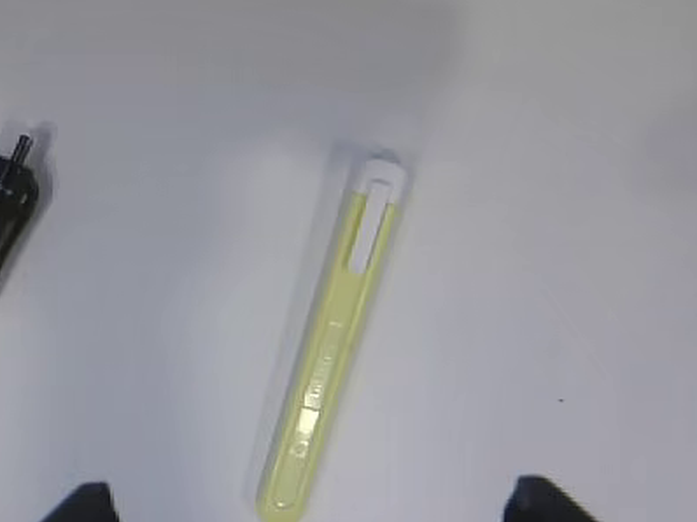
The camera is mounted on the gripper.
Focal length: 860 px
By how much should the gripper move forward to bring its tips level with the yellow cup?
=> I can't tell, because I don't see any yellow cup.
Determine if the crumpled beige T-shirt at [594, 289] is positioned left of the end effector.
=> I'd need a view that shows the crumpled beige T-shirt, and this one doesn't.
How far past the fingertips, in the pointing direction, is the yellow-green knife?
=> 152 mm
